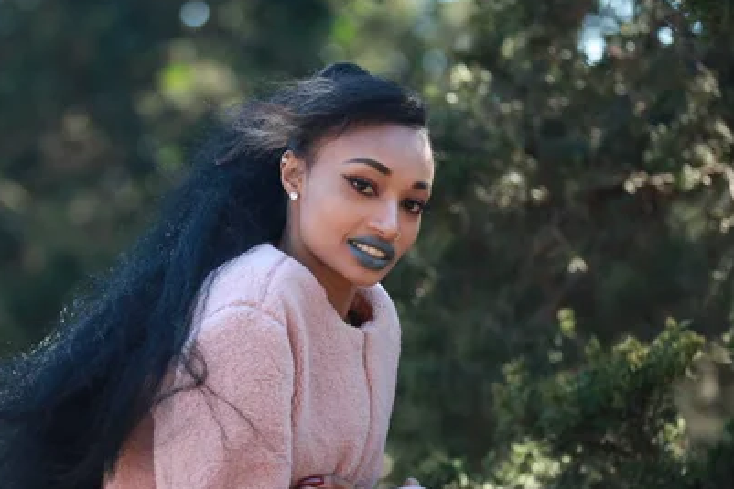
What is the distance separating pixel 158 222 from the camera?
3992mm

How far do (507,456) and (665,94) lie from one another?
118 centimetres

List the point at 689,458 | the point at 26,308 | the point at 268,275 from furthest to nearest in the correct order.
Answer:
the point at 26,308 → the point at 689,458 → the point at 268,275

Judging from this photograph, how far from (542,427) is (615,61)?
4.27ft

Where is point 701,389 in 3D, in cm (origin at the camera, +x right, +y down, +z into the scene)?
(126, 55, 744)

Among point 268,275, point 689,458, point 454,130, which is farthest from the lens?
point 454,130

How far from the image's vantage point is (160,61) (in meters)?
18.5

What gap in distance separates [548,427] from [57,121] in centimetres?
1420

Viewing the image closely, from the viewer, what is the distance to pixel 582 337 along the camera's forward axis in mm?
6582

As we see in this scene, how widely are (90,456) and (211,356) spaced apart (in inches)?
13.0

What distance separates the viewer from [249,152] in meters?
3.91

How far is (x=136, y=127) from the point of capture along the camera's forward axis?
60.5ft

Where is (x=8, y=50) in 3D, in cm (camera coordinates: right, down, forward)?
(-344, -186, 1868)

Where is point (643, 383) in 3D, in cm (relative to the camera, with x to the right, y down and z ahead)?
(72, 36, 514)

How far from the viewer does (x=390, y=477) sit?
251 inches

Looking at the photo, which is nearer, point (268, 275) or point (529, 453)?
point (268, 275)

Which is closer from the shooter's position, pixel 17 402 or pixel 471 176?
pixel 17 402

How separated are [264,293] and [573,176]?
3.01 metres

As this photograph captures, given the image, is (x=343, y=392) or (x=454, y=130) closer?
(x=343, y=392)

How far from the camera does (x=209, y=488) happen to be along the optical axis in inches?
132

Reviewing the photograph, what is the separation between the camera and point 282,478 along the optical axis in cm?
340

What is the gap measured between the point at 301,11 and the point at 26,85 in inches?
108

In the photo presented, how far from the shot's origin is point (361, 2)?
1563 cm
